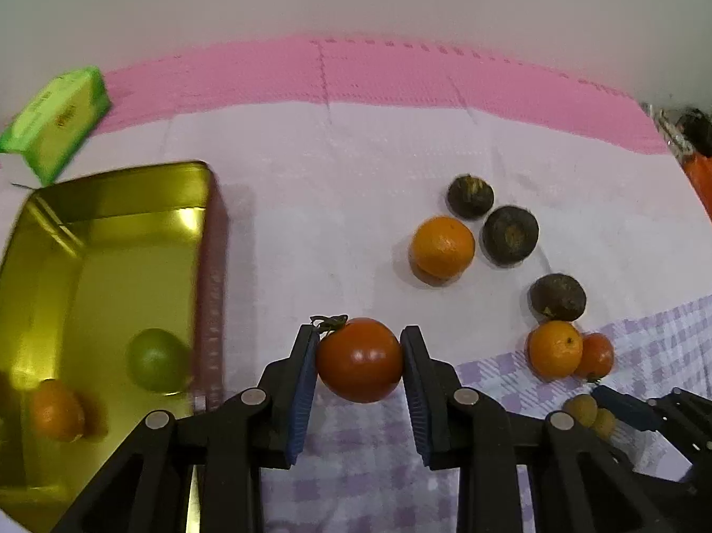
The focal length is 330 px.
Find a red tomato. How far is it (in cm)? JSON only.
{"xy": [358, 359], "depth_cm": 10.1}
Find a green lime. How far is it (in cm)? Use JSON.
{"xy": [158, 356], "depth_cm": 13.4}
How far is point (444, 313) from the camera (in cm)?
20.0
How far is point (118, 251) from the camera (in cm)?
19.0
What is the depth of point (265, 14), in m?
0.314
